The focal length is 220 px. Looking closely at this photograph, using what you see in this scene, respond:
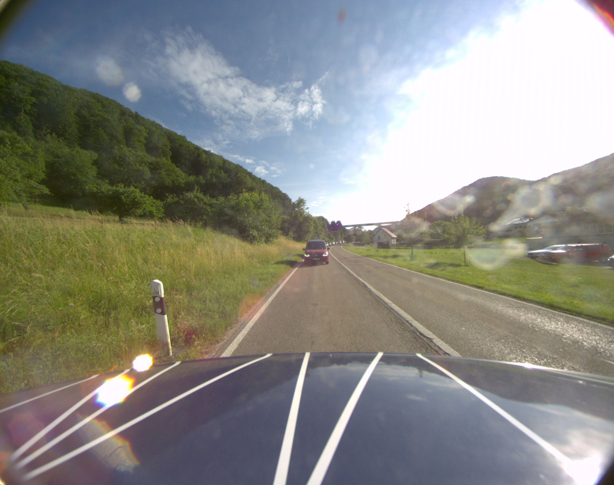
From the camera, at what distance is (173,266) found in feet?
24.5

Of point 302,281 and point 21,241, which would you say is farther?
point 302,281

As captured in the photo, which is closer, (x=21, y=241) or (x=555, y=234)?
(x=21, y=241)

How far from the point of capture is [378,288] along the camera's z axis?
746 centimetres

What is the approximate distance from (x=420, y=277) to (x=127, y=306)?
9994 mm

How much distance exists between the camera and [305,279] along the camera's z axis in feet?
32.9

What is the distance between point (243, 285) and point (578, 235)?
5051 centimetres

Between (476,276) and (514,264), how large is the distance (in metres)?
13.8

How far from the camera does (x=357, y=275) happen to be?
10.7 meters

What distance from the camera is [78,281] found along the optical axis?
16.7ft

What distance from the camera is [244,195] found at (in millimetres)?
23490

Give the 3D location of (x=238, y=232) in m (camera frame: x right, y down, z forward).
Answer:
(-7.25, -1.31, 22.39)

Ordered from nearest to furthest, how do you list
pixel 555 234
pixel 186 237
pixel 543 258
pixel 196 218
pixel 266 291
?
1. pixel 266 291
2. pixel 186 237
3. pixel 543 258
4. pixel 196 218
5. pixel 555 234

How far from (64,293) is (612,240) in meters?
50.0

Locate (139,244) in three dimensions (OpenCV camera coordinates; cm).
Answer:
(-657, -3, 842)

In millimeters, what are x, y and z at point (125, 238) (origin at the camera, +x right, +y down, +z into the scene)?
(-6791, -249, 8000)

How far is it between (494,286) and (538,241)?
147 feet

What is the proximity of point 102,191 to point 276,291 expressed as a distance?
2876 centimetres

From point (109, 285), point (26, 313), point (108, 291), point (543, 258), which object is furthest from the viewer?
point (543, 258)

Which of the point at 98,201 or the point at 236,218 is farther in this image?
the point at 98,201

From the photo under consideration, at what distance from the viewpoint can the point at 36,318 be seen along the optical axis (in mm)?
3484

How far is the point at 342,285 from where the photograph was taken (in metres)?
8.21

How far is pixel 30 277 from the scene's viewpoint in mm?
4421
